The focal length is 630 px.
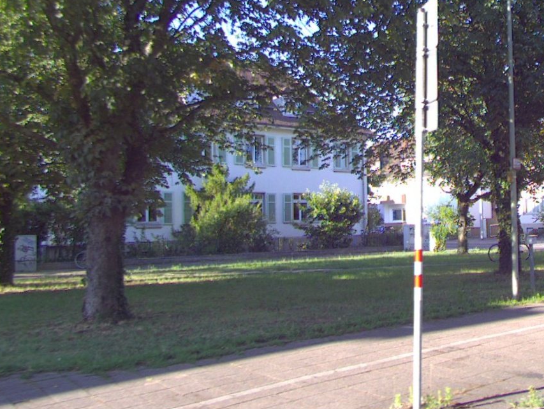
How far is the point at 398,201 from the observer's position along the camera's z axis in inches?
2867

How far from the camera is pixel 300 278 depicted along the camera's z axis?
61.9 ft

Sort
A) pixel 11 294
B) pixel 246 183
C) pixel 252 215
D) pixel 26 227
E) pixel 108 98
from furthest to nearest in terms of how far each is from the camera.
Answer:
1. pixel 246 183
2. pixel 252 215
3. pixel 26 227
4. pixel 11 294
5. pixel 108 98

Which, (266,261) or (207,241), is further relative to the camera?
(207,241)

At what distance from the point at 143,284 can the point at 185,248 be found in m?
16.9

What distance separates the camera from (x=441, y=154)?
22.0 m

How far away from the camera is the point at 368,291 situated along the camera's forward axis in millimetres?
13603

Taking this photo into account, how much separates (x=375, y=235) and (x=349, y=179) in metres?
3.96

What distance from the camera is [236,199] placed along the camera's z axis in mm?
32828

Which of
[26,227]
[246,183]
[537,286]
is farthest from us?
[246,183]

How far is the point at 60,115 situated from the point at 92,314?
10.1 ft

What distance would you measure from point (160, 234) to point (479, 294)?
2570 centimetres

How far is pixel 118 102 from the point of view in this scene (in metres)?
9.78

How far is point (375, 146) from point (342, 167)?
21403 millimetres

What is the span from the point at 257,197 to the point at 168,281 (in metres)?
19.3

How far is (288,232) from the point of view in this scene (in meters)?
39.1

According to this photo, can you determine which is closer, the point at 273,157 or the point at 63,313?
the point at 63,313

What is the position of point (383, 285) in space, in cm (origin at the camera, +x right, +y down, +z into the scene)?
(267, 185, 1484)

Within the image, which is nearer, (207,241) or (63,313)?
(63,313)

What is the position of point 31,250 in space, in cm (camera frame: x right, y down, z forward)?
(-965, 180, 2781)

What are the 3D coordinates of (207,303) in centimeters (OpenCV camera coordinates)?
(-120, 183, 1260)

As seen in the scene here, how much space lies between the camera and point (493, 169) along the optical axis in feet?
53.6

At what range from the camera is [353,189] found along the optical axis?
41.7 m
